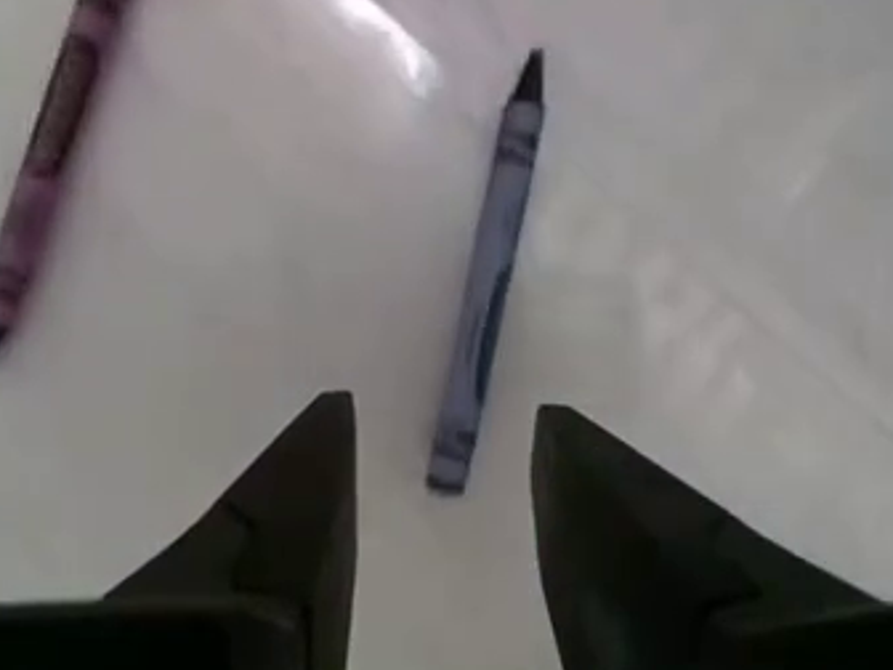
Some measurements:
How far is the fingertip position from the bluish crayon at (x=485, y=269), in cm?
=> Approximately 6.7cm
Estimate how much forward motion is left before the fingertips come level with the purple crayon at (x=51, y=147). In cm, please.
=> Approximately 7.5cm
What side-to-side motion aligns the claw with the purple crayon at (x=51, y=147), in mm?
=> Left 73mm
